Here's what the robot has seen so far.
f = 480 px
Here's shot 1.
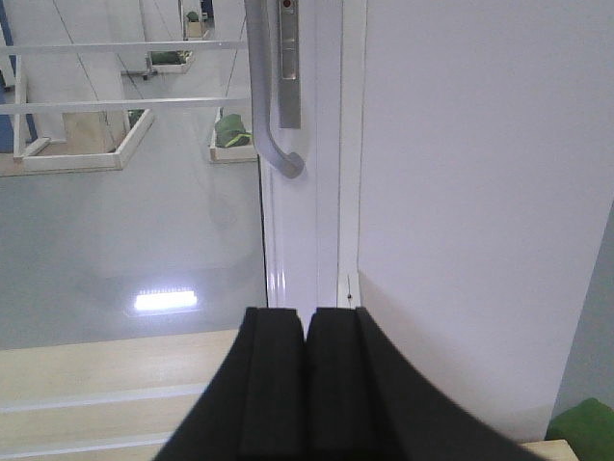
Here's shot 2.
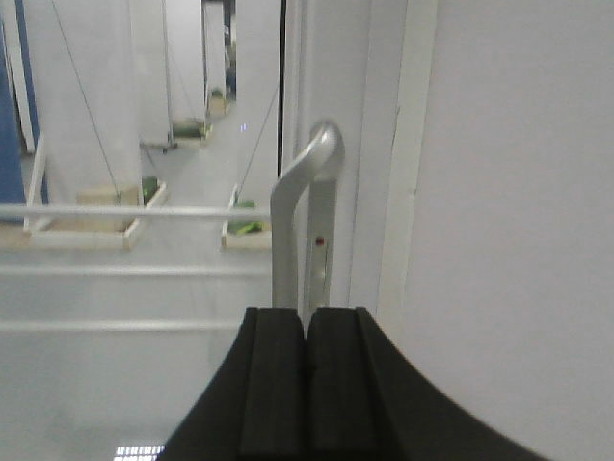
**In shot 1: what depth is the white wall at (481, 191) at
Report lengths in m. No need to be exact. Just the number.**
0.70

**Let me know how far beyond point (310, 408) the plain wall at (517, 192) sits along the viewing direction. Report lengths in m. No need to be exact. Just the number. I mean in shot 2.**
0.40

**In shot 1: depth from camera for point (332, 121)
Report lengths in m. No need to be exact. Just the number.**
0.62

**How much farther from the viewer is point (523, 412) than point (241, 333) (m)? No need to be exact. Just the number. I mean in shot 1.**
0.86

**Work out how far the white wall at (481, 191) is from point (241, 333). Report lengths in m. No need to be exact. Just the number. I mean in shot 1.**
0.66

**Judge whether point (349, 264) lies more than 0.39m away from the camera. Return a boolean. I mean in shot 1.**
true

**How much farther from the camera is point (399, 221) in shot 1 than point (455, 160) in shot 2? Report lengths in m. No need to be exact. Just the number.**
0.23

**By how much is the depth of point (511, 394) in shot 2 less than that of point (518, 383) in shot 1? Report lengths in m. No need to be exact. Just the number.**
0.34

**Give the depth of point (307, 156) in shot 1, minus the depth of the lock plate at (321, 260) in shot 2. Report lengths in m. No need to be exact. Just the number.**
0.13

